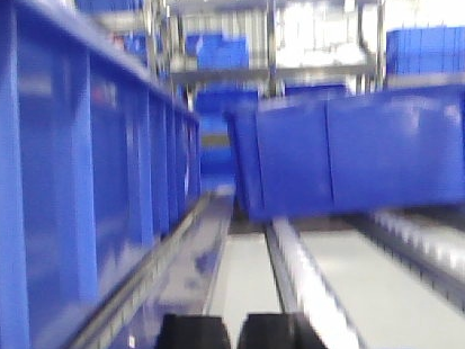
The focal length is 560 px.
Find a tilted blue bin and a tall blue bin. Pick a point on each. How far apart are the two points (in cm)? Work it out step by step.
Tilted blue bin: pixel (393, 145), depth ≈ 78.5 cm
Tall blue bin: pixel (6, 172), depth ≈ 21.6 cm
Gap across the image ≈ 32.1 cm
Depth gap = 78.5 - 21.6 = 56.9 cm
Straight-line distance = √(gap across the image² + depth gap²) = √(32.1² + 56.9²) = 65.3 cm
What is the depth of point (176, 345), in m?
0.10
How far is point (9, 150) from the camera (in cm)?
21.5
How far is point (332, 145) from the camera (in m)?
0.79
